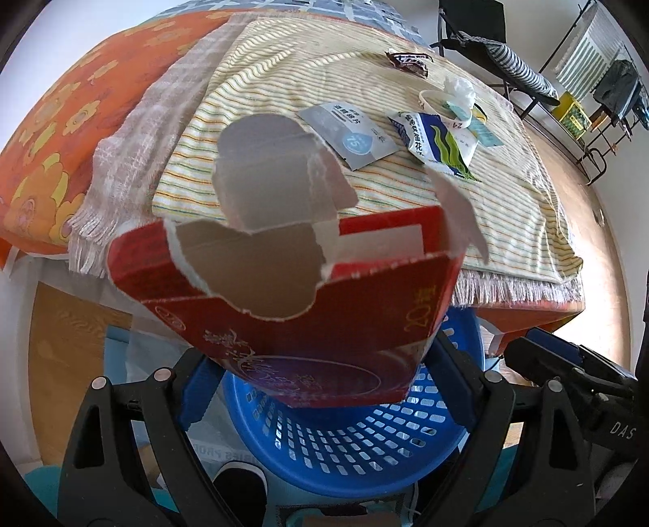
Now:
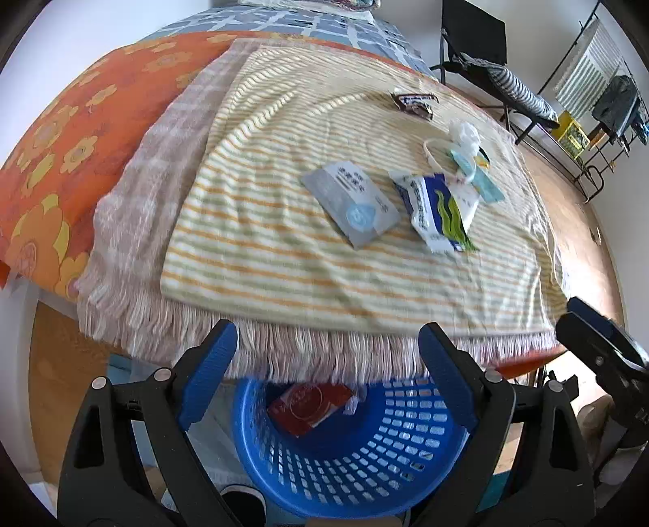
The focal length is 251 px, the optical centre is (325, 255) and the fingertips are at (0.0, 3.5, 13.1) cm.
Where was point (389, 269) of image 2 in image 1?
[388, 191]
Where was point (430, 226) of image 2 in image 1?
[428, 153]
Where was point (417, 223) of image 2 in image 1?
[415, 149]
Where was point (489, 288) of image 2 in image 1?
[495, 226]
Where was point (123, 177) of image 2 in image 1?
[124, 123]
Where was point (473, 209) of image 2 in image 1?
[472, 151]
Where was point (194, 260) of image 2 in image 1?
[188, 181]
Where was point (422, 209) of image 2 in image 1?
[419, 138]
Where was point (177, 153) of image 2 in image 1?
[178, 100]
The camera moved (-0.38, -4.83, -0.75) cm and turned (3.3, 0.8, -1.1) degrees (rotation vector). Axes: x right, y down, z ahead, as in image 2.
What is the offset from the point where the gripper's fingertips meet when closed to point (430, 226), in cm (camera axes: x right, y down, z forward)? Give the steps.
Same point in image 1: (428, 153)
Lens distortion: too large to triangulate
Depth by eye: about 20.1 cm
Right of the camera: about 9.0 cm
Down from the camera: about -2.6 cm
Offset = (right, down, depth) - fingertips = (9.0, -2.6, 20.1) - (0.0, 3.5, 13.1) = (9.0, -6.1, 7.0) cm
Between the fingers? no
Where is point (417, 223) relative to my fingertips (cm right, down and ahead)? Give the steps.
Same point in image 1: (415, 149)
Lens distortion: too large to triangulate
Depth by eye: about 19.8 cm
Right of the camera: about 7.7 cm
Down from the camera: about -2.7 cm
Offset = (right, down, depth) - fingertips = (7.7, -2.7, 19.8) - (0.0, 3.5, 13.1) = (7.7, -6.2, 6.7) cm
Between the fingers? no
